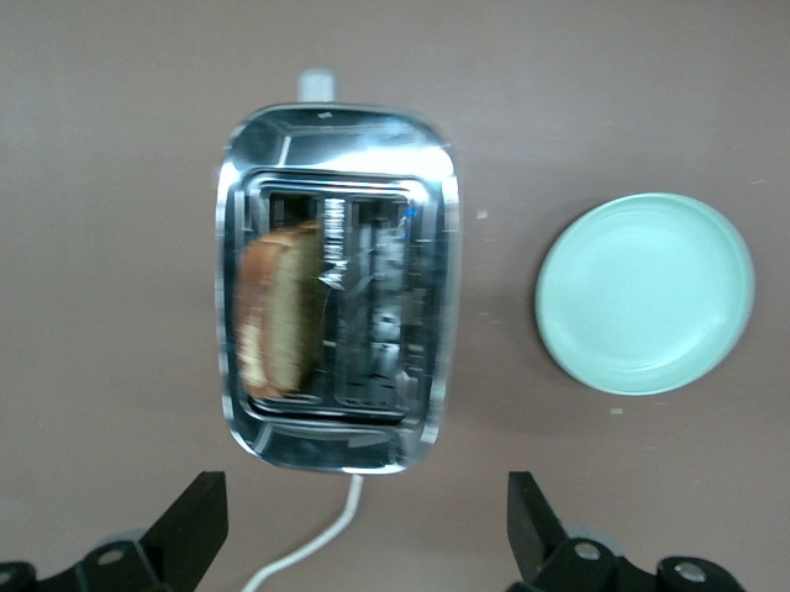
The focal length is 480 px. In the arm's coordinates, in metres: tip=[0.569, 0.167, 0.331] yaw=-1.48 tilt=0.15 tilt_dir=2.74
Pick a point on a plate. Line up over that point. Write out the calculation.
Plate: pixel (646, 292)
Going straight down, the gripper lands at: (399, 344)
Error right in the picture ≈ 0.234 m
Error up in the picture ≈ -0.004 m
Picture right, in the arm's axes = (cos(yaw), sin(yaw)) = (cos(-1.48), sin(-1.48)) = (0.091, -0.996)
Picture up, in the arm's axes = (-sin(yaw), cos(yaw)) = (0.996, 0.091)
Move = error right × picture right + error up × picture up = 0.234 × (0.091, -0.996) + (-0.004) × (0.996, 0.091) = (0.017, -0.233) m
Target = tip + move = (0.569, 0.167) + (0.017, -0.233) = (0.586, -0.066) m
Distance to move = √(0.017² + (-0.233)²) = 0.234 m
Lined up before the move (within 0.02 m)? 0.234 ≥ 0.02, so no
